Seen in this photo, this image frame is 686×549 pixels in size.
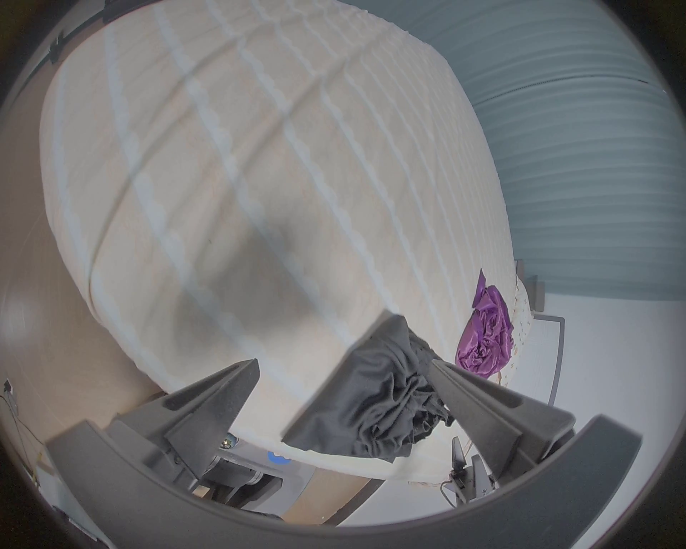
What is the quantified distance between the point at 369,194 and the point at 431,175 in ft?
0.61

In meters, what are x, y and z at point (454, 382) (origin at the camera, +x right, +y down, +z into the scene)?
(0.048, 0.046, 0.065)

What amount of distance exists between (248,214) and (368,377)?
0.20m

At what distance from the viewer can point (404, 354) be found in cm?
20.9

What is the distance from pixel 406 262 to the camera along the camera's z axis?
0.26 meters

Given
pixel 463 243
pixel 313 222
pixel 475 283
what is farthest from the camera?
pixel 475 283

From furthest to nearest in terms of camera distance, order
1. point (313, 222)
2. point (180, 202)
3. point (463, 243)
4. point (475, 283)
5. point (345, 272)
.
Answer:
point (475, 283), point (463, 243), point (345, 272), point (313, 222), point (180, 202)

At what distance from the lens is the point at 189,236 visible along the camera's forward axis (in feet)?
0.38

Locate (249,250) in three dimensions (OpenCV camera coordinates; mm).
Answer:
(-77, -20, 145)

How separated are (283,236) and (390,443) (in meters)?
0.30

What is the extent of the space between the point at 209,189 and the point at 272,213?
57 millimetres

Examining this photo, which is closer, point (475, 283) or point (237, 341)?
point (237, 341)

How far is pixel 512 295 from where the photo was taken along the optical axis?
3.263 ft

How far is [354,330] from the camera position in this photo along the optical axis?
0.21m

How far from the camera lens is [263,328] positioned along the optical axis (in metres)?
0.15

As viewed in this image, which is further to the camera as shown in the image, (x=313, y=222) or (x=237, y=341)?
(x=313, y=222)

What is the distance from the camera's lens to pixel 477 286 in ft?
1.54

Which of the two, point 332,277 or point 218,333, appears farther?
point 332,277

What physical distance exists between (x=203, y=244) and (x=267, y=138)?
0.11 metres

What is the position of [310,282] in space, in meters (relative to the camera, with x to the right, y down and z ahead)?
(-0.030, 0.008, 0.178)

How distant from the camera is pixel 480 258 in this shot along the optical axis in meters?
0.48

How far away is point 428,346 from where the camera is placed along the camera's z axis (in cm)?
28.3

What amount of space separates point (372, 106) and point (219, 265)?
29.7cm
